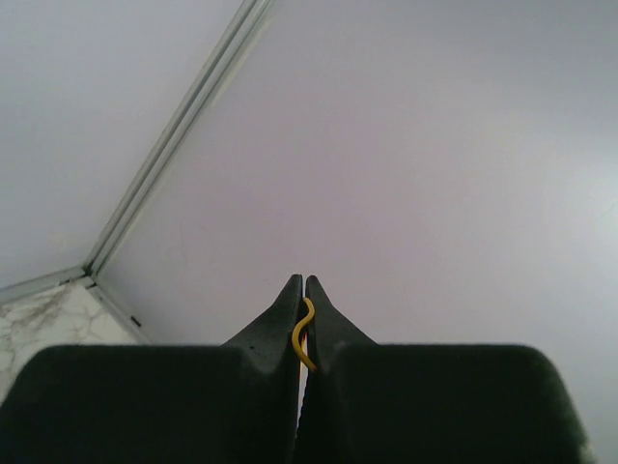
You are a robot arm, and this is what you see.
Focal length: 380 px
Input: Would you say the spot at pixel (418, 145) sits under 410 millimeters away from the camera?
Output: Nope
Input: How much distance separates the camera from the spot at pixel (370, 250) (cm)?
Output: About 66.1 centimeters
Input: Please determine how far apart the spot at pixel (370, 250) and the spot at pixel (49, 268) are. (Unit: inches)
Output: About 24.5 inches
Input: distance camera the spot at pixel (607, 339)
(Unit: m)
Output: About 0.575 meters
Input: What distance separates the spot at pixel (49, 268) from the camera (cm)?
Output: About 73.6 centimeters
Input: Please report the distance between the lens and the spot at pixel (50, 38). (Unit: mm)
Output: About 420 millimeters
